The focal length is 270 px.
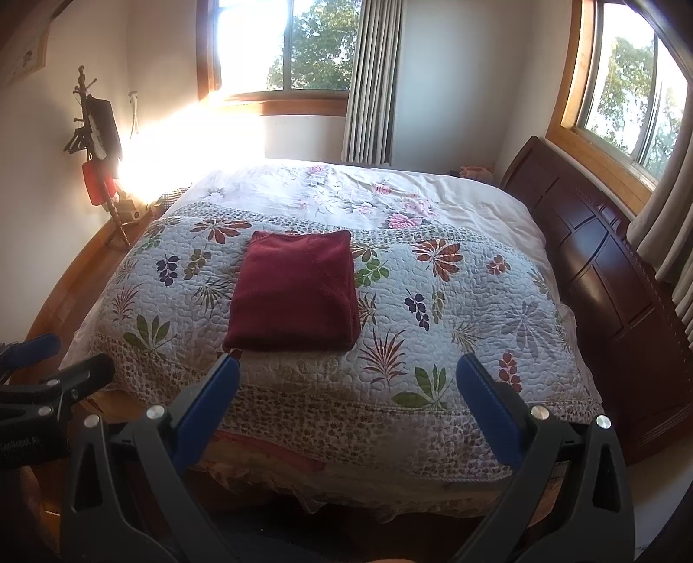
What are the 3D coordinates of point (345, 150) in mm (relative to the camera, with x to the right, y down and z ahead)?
(-20, -1080, 1954)

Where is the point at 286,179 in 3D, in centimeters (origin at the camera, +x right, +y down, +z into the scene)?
(-35.3, -59.2, 139.8)

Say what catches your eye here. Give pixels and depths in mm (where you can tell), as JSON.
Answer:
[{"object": "pale flowered sheet", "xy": [346, 190], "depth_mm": 1330}, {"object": "coat stand", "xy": [84, 108]}]

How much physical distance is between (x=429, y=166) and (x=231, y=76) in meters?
2.034

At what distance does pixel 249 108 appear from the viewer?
1.837m

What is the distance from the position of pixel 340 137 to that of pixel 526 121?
5.064 ft

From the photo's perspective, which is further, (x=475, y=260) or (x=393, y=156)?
(x=393, y=156)

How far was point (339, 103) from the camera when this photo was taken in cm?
180.4

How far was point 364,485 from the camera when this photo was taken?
1.675 feet

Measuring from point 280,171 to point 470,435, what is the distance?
156.2cm

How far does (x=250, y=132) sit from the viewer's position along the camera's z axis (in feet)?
6.533

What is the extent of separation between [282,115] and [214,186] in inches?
40.72

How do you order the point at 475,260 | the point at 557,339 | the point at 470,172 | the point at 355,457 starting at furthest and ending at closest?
the point at 470,172 → the point at 475,260 → the point at 557,339 → the point at 355,457

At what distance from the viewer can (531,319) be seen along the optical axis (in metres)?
0.572

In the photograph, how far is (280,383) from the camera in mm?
448

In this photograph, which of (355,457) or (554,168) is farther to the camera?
(554,168)

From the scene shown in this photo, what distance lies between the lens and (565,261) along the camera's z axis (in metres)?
0.937

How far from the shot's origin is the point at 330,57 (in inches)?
62.96
